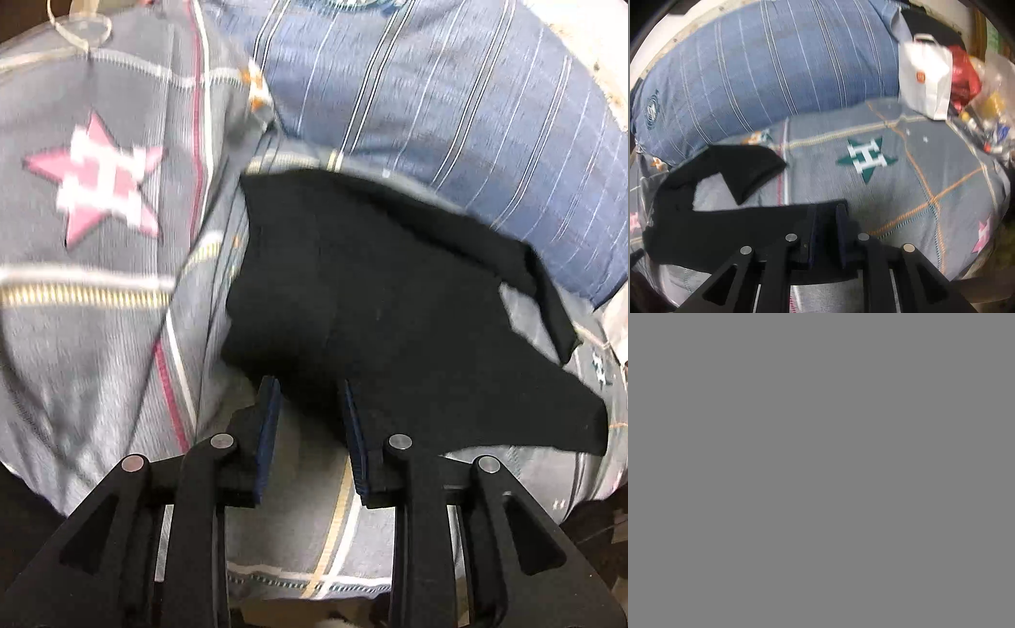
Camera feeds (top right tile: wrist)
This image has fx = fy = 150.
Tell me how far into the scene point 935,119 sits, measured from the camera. 0.31 meters
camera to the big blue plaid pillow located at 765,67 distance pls 0.31 meters
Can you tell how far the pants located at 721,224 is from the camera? 0.19 meters
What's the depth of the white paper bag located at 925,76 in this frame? 0.26 meters
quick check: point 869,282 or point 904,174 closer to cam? Point 869,282
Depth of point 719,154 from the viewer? 0.26 meters
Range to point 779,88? 0.36 meters
